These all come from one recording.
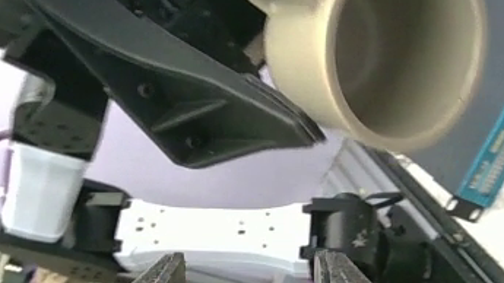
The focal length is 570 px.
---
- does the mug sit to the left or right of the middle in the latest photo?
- Right.
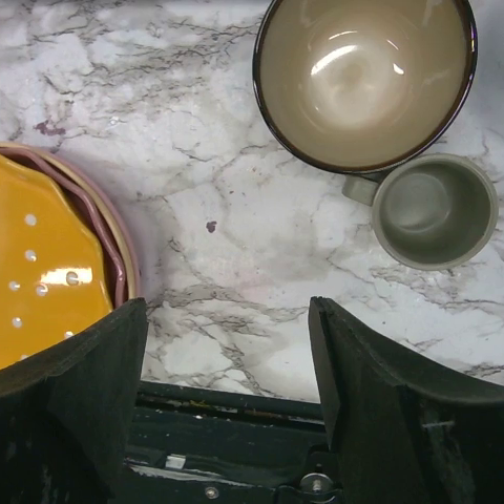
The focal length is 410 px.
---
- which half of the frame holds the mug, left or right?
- Right.
